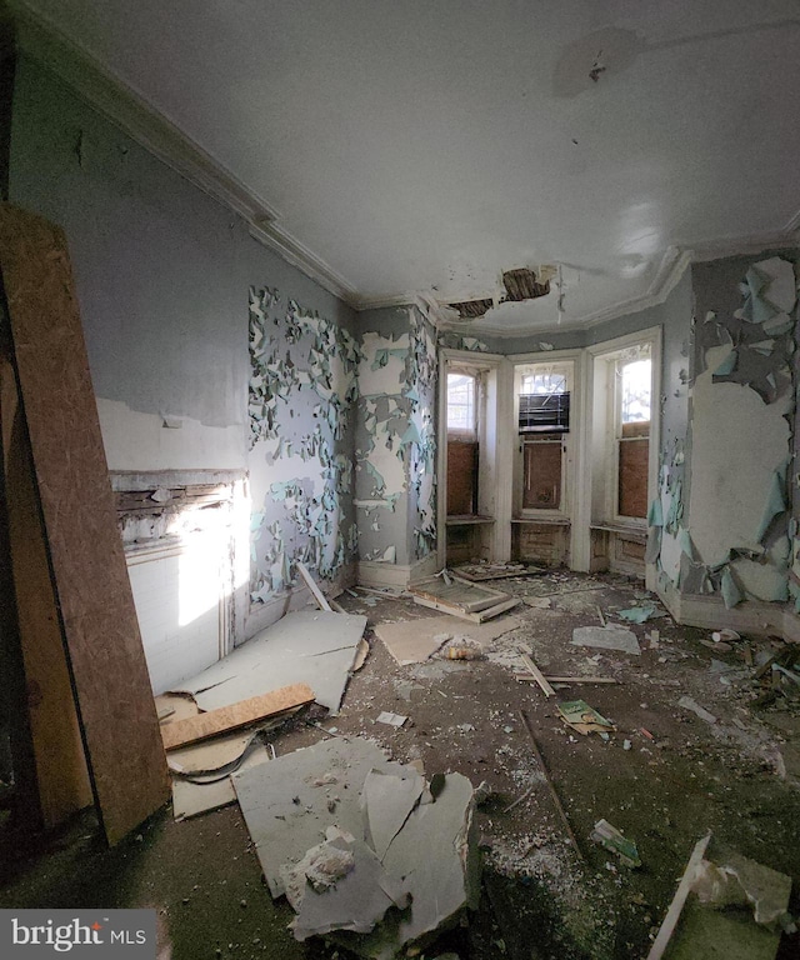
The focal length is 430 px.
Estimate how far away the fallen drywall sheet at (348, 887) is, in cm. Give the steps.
Edges: (294, 887), (403, 887)
Real size ≈ 30.0 cm
Size in the image = 403 - 294 = 109 px
Distance from the camera = focal length · real size / size in the image = 430 · 30.0 / 109 = 118.3 cm
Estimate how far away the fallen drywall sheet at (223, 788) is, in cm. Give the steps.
Edges: (172, 799), (269, 758)
Real size ≈ 40.3 cm
Size in the image = √((269 - 172)² + (799 - 758)²) = 105 px
Distance from the camera = focal length · real size / size in the image = 430 · 40.3 / 105 = 165.0 cm
